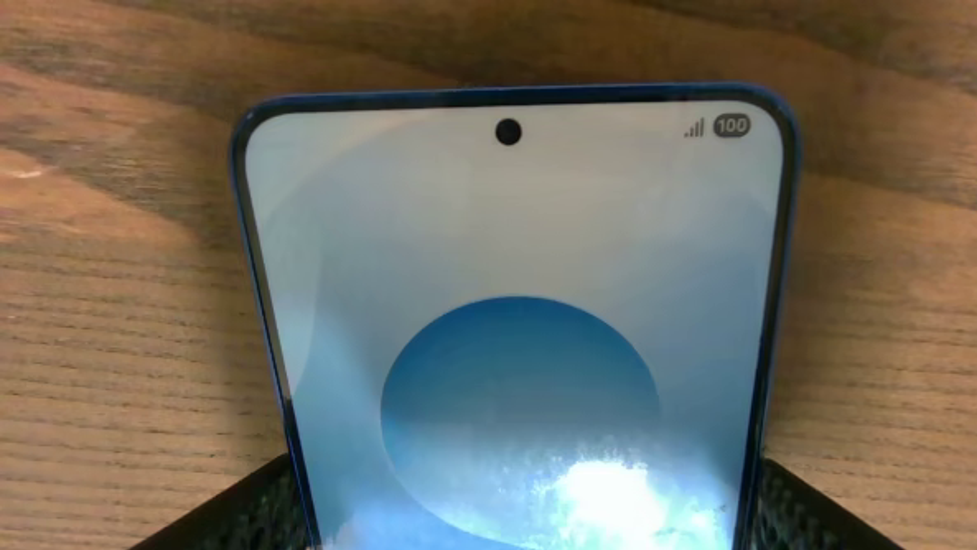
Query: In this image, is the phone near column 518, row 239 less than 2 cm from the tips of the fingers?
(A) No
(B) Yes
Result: (A) No
